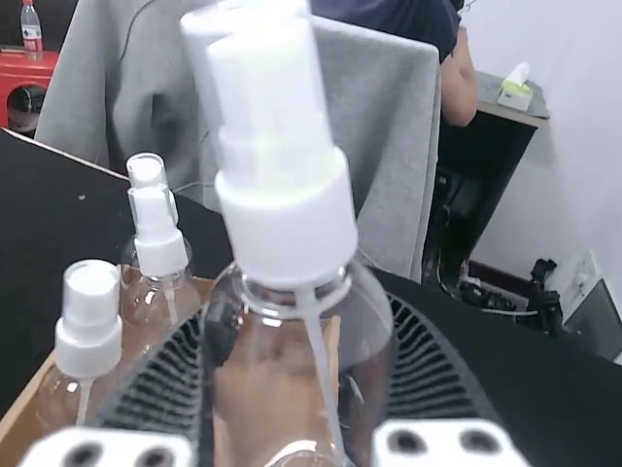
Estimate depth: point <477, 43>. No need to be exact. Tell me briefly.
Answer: Depth: 115 cm.
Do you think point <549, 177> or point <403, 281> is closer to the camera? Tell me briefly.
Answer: Point <403, 281> is closest.
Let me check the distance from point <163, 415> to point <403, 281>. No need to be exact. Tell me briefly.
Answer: 34 cm or so.
